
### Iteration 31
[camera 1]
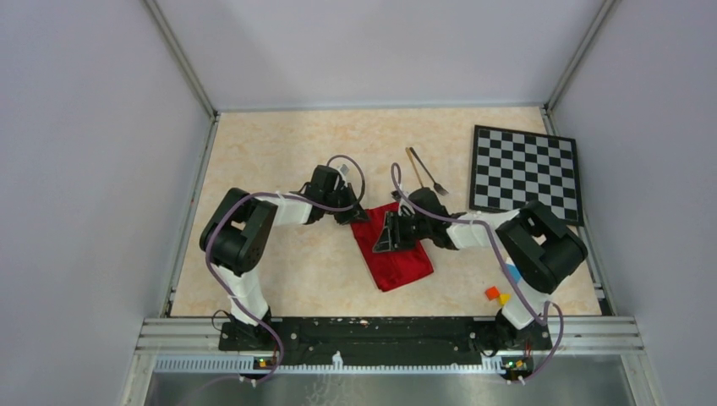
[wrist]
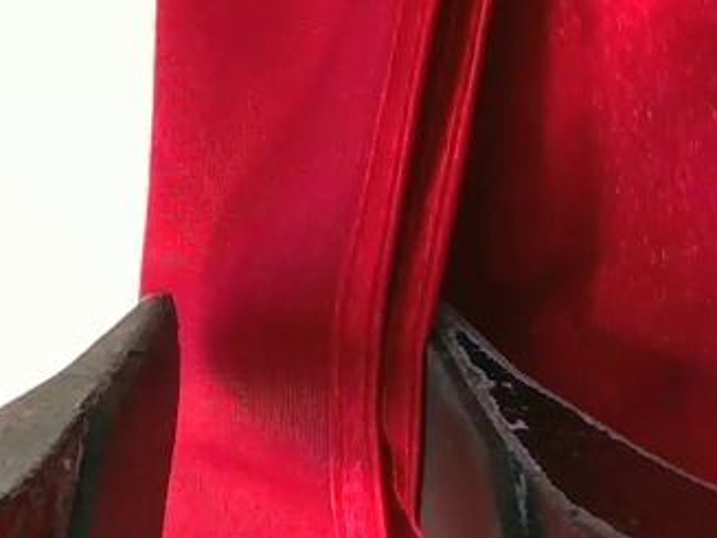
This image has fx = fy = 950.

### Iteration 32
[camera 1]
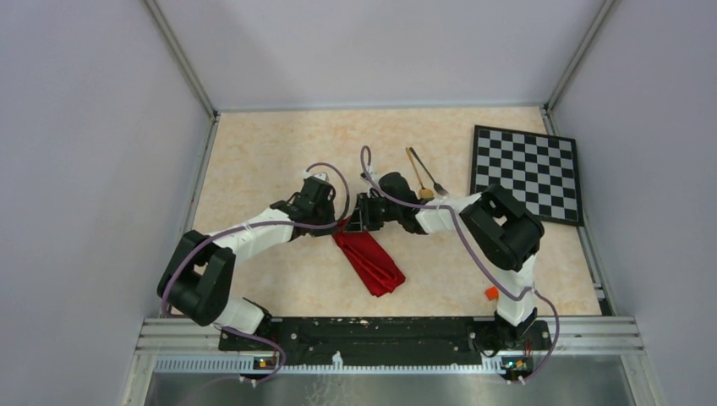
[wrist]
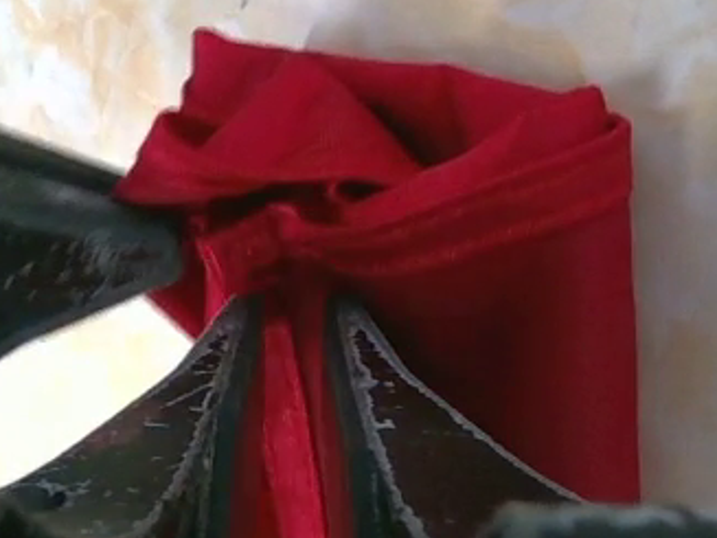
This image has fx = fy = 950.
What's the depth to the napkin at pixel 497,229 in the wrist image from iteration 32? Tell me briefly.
Approximately 11.9 centimeters.
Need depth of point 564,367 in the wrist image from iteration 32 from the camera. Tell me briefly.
The depth is 12.2 centimeters.
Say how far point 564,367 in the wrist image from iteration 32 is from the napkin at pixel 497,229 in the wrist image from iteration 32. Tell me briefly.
Close to 2.0 centimeters.
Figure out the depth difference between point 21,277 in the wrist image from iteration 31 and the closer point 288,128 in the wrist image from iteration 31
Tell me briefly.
Something like 11.3 centimeters.
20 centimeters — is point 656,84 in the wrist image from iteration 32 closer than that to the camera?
Yes.
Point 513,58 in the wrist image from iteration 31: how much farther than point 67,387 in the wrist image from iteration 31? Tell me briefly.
Close to 2.0 centimeters.
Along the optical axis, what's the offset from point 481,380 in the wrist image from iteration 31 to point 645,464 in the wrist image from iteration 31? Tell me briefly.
About -2.0 centimeters.
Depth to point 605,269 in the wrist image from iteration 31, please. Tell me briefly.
Its depth is about 12.4 centimeters.
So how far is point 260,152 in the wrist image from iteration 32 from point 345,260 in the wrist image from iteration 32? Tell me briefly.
2.0 centimeters or so.
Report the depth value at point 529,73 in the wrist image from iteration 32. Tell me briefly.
Close to 13.1 centimeters.
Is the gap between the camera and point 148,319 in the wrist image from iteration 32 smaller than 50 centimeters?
Yes.
